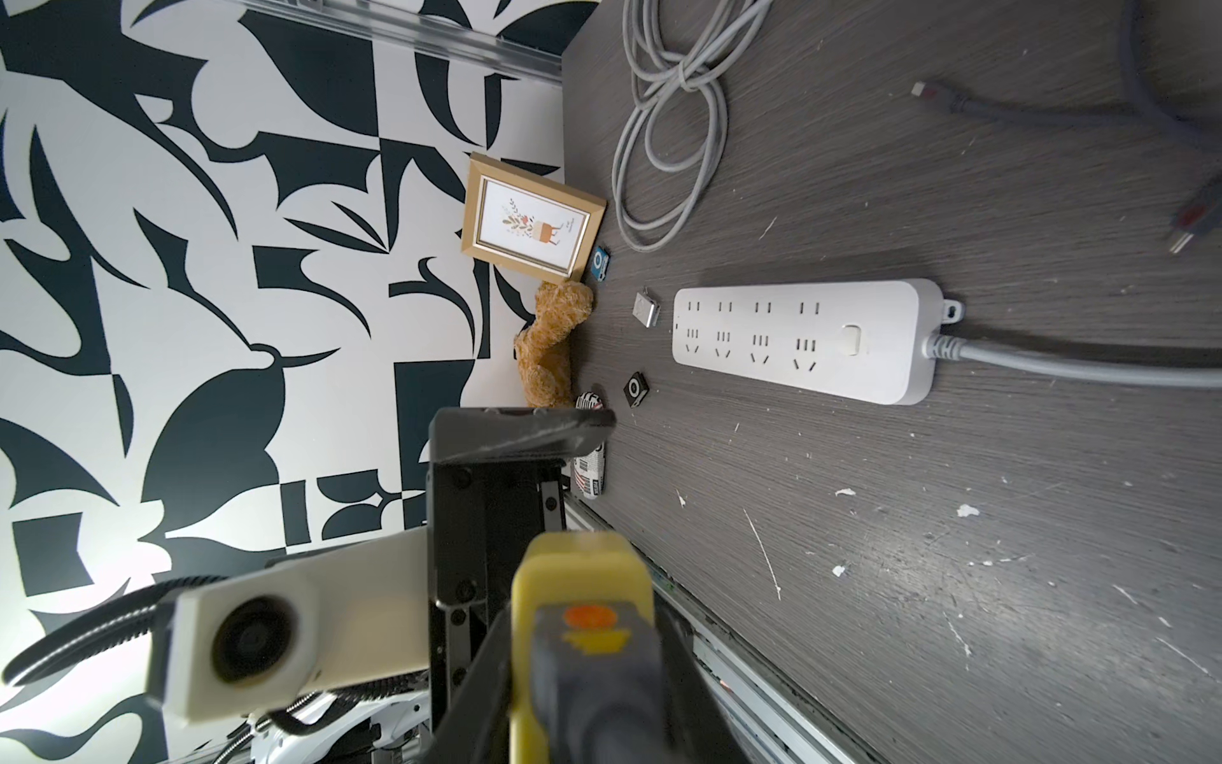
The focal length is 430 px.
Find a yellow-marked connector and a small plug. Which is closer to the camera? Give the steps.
Yellow-marked connector: at (583, 568), depth ≈ 8.4 cm
Small plug: at (935, 93), depth ≈ 25.6 cm
Compare the depths: 8.4 < 25.6
Closer: yellow-marked connector
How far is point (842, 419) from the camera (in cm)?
32.8
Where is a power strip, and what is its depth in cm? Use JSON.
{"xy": [825, 338], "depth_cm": 30.4}
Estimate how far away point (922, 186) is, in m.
0.269
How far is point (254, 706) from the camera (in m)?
0.123
